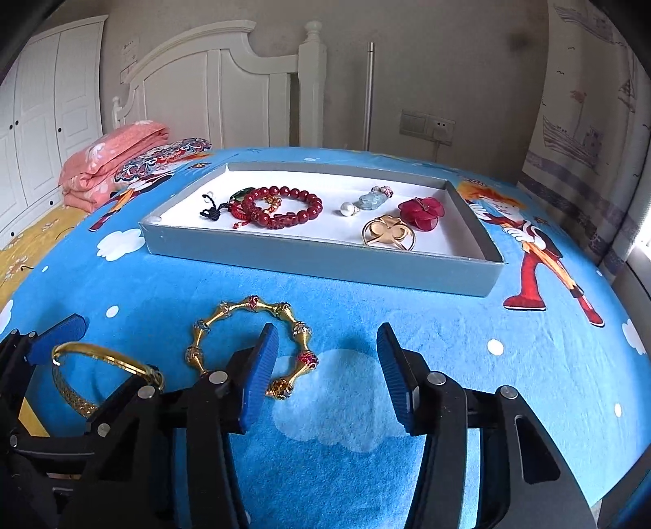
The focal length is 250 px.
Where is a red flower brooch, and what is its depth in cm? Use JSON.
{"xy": [421, 212], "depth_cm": 21.7}
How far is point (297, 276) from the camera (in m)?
0.175
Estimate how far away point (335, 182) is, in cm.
29.2
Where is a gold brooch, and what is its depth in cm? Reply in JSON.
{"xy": [389, 234], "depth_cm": 19.5}
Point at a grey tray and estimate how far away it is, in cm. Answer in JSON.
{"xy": [326, 265], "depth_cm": 16.5}
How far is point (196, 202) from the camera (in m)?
0.247
